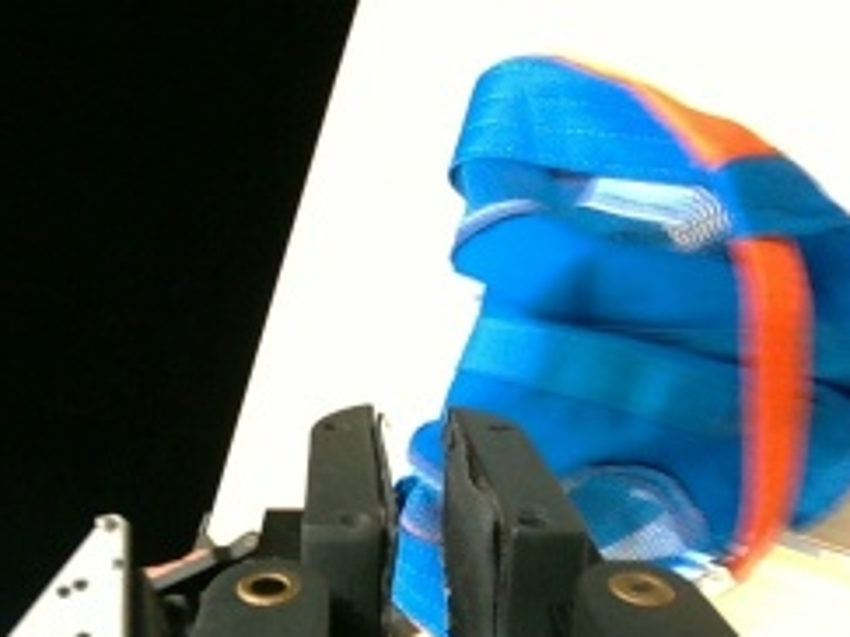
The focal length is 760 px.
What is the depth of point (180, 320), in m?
1.26
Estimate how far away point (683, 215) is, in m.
0.18
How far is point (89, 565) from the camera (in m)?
0.27
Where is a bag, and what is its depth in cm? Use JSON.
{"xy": [683, 330], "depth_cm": 17.8}
